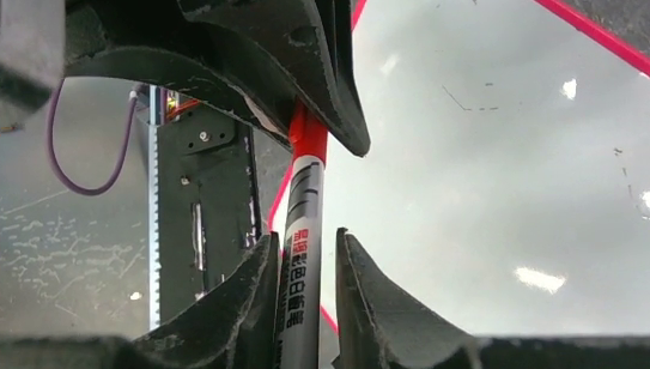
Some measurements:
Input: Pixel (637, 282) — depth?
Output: 0.249 m
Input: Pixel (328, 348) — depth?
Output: 0.456 m
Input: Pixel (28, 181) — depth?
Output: 0.659 m
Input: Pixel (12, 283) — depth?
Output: 0.610 m
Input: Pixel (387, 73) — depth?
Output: 0.339 m
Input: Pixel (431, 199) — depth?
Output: 0.332 m
